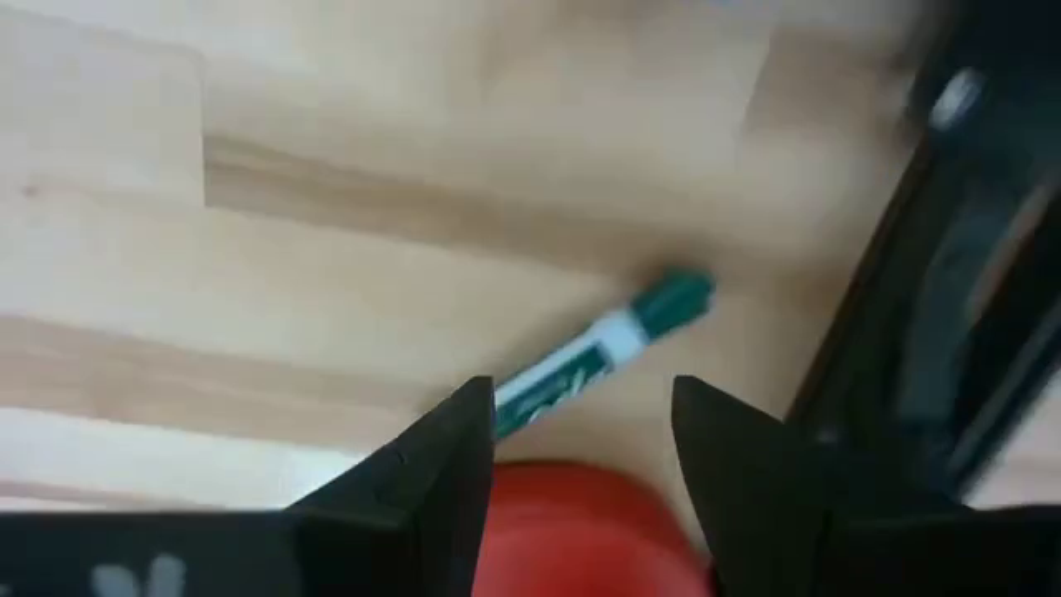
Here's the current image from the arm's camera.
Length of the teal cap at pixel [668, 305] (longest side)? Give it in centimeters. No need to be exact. About 3 cm.
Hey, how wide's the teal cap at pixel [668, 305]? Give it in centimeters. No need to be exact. About 2 cm.
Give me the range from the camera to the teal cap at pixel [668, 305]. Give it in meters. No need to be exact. About 0.19 m.
